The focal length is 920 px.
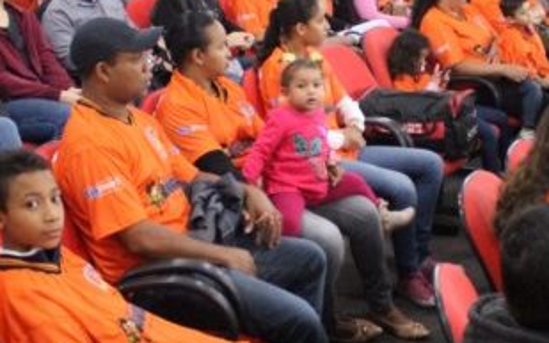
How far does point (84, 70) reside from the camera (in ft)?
8.47

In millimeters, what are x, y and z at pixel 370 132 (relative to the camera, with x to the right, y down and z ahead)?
(425, -173, 4054)

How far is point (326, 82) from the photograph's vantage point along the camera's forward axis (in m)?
3.66

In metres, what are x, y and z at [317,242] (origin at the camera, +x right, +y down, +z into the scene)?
(0.14, 0.23, 2.97)

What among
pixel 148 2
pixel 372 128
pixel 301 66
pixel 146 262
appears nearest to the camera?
pixel 146 262

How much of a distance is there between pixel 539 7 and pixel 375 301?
2858mm

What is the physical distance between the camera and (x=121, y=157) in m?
2.50

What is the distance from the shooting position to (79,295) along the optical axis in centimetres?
204

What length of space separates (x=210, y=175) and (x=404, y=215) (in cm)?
80

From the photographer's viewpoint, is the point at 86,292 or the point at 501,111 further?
the point at 501,111

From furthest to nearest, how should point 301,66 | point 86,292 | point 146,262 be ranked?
point 301,66, point 146,262, point 86,292

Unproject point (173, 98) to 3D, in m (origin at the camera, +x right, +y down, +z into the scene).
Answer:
(-0.34, -0.25, 3.13)

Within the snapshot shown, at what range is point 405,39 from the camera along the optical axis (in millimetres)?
4413

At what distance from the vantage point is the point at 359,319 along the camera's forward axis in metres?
3.31

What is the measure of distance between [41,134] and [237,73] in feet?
3.78

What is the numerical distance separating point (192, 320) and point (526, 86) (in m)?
2.92

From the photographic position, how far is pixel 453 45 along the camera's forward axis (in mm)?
4768

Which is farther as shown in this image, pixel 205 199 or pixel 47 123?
pixel 47 123

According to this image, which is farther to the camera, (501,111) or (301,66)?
(501,111)

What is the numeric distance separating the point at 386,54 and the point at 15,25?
1.76 meters

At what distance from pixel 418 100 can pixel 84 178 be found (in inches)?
81.5

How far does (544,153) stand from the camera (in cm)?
251

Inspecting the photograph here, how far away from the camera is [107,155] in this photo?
8.03 ft
